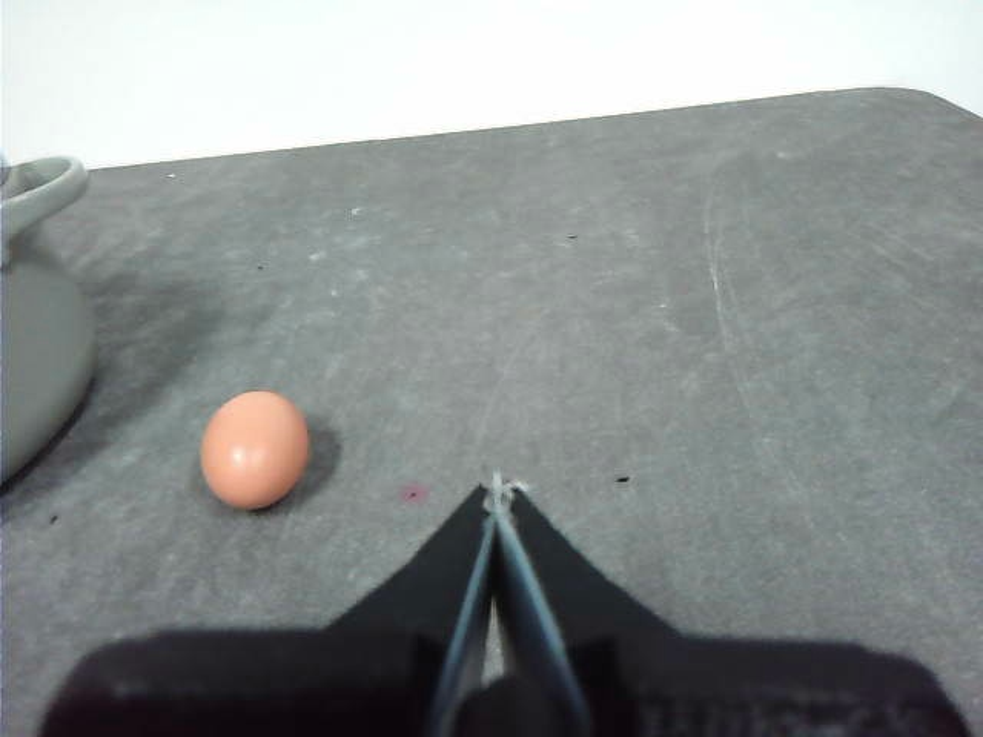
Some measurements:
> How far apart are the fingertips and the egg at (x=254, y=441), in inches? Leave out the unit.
7.1
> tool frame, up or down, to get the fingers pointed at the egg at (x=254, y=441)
down
